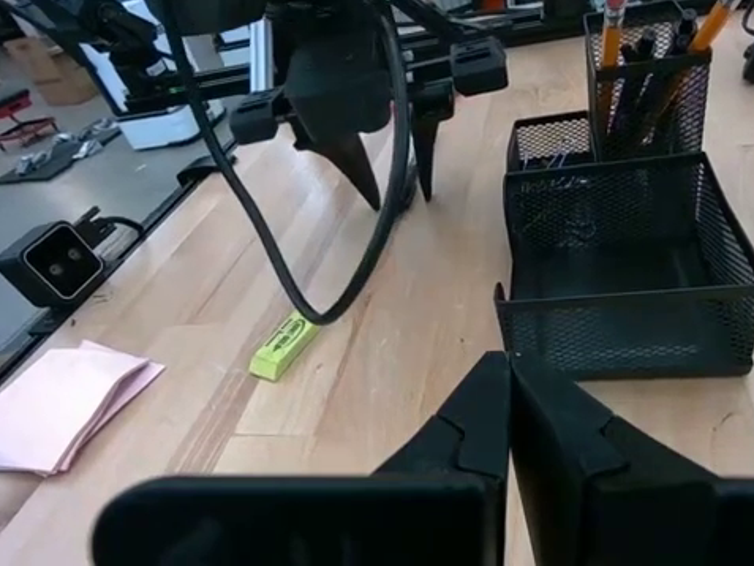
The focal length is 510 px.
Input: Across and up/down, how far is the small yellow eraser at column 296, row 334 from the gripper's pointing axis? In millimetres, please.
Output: left by 99 millimetres / down by 72 millimetres
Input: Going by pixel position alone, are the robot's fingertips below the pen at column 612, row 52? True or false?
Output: true
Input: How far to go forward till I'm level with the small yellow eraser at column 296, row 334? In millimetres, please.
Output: approximately 163 millimetres
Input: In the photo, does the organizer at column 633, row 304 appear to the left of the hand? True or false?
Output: false
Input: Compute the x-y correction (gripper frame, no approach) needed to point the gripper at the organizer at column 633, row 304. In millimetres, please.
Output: right by 58 millimetres / down by 21 millimetres
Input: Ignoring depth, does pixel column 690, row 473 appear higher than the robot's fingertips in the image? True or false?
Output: false
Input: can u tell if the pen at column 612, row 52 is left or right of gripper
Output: right
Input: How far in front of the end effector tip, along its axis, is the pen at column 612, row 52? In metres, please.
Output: approximately 0.15 metres
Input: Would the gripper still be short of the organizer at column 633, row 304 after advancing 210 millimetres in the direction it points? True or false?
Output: false
